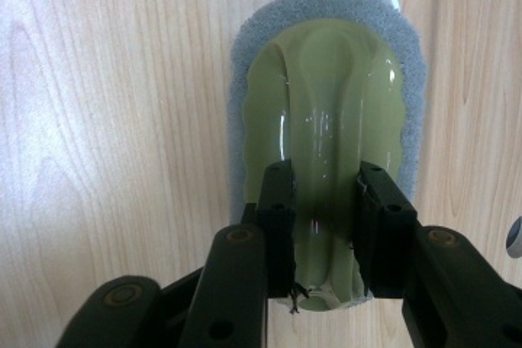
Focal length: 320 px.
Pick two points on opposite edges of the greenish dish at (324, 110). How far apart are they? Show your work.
Actual size ≈ 9.0 cm
Edges: (324, 19), (324, 309)
Size in pixels = 309 - 19 = 290 px
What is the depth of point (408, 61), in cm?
10.7
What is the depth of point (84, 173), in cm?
16.0
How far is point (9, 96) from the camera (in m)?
0.142
